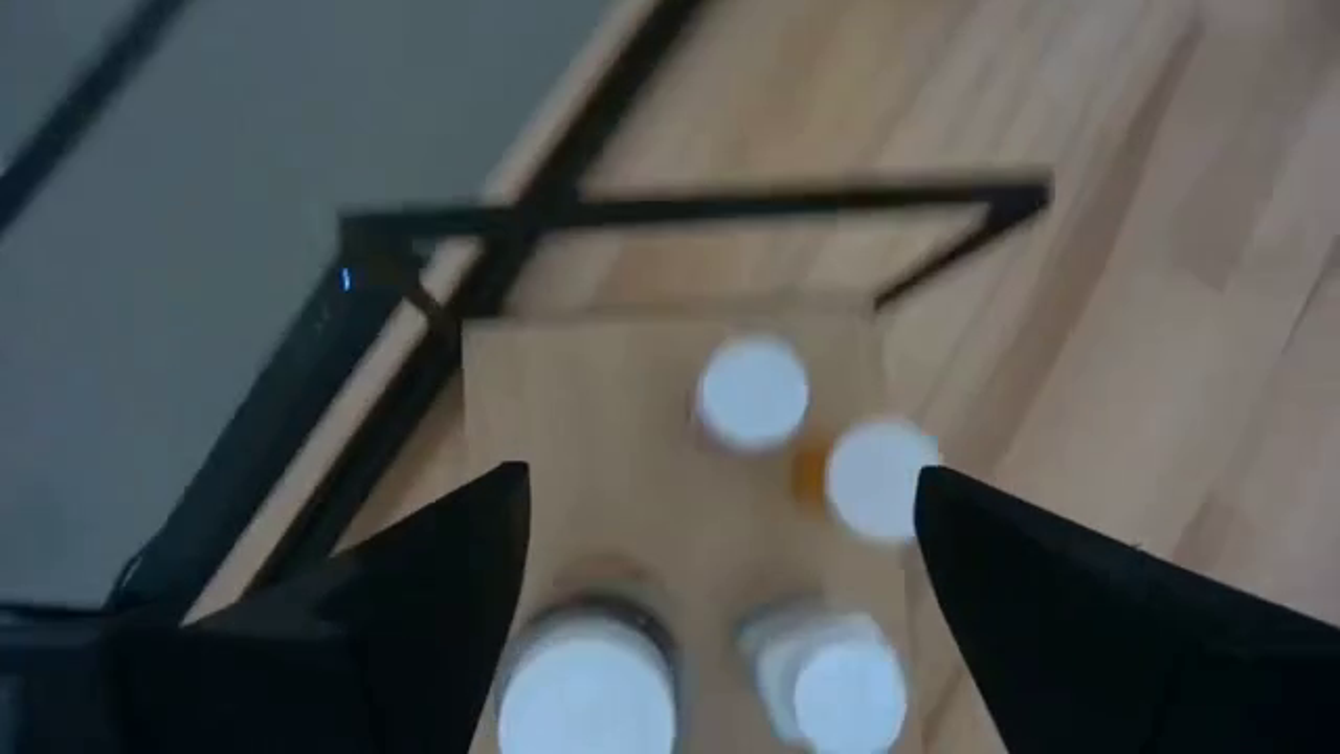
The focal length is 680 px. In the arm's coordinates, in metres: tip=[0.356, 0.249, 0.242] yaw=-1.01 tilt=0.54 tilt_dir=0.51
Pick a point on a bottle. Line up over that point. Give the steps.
Bottle: pixel (821, 656)
Spot straight below the gripper: (684, 510)
Offset right in the picture ≈ 0.043 m
Offset up in the picture ≈ -0.048 m
Picture right, in the arm's axes = (cos(yaw), sin(yaw)) = (cos(-1.01), sin(-1.01)) = (0.532, -0.847)
Picture up, in the arm's axes = (-sin(yaw), cos(yaw)) = (0.847, 0.532)
Move = offset right × picture right + offset up × picture up = 0.043 × (0.532, -0.847) + (-0.048) × (0.847, 0.532) = (-0.018, -0.062) m
Goal = tip + move = (0.356, 0.249) + (-0.018, -0.062) = (0.338, 0.187) m
Distance to move = √((-0.018)² + (-0.062)²) = 0.065 m
Lined up already (within 0.02 m)? 0.065 ≥ 0.02, so no
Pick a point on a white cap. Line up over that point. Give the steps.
White cap: pixel (589, 694)
Spot straight below the gripper: (684, 510)
Offset right in the picture ≈ -0.031 m
Offset up in the picture ≈ -0.051 m
Picture right, in the arm's axes = (cos(yaw), sin(yaw)) = (cos(-1.01), sin(-1.01)) = (0.532, -0.847)
Picture up, in the arm's axes = (-sin(yaw), cos(yaw)) = (0.847, 0.532)
Move = offset right × picture right + offset up × picture up = -0.031 × (0.532, -0.847) + (-0.051) × (0.847, 0.532) = (-0.060, -0.001) m
Goal = tip + move = (0.356, 0.249) + (-0.060, -0.001) = (0.296, 0.248) m
Distance to move = √((-0.060)² + (-0.001)²) = 0.060 m
Lined up already (within 0.02 m)? 0.060 ≥ 0.02, so no
